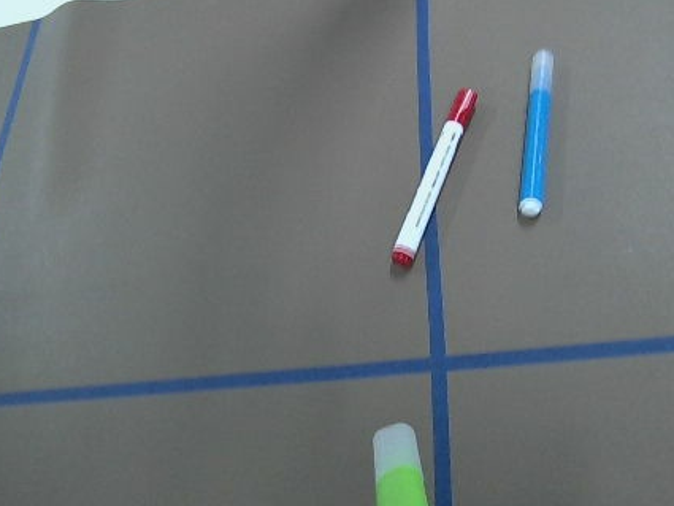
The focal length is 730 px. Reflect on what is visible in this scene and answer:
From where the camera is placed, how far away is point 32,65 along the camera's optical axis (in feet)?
2.399

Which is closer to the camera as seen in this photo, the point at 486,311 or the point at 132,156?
the point at 486,311

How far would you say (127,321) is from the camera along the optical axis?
1.816ft

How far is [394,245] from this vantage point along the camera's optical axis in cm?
51.6

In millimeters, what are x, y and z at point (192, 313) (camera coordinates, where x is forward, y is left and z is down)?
(540, 106, 44)

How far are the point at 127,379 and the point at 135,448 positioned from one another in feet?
0.171

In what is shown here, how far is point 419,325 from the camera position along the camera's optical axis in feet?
1.579

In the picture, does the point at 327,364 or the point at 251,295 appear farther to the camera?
the point at 251,295

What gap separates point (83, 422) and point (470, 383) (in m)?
0.275

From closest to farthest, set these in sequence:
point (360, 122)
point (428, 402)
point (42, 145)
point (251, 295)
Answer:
point (428, 402)
point (251, 295)
point (360, 122)
point (42, 145)

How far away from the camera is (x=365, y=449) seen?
45.3 centimetres

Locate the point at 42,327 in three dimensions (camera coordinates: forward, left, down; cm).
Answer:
(57.5, 22.9, 5.8)

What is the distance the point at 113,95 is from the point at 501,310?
0.414 metres

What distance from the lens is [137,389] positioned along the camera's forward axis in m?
0.523

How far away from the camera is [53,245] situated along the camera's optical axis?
2.009ft

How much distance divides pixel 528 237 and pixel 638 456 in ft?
0.509

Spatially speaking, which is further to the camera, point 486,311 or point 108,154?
point 108,154

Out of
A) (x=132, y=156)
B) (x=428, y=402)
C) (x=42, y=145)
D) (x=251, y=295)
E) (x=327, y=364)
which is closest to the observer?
(x=428, y=402)

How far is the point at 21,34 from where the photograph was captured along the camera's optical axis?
761 mm

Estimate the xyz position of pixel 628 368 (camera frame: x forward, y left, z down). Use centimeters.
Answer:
(42.9, -17.3, 6.9)

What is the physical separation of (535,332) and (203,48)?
0.402m

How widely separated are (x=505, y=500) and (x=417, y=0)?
0.410 metres

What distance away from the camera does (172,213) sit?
590 mm
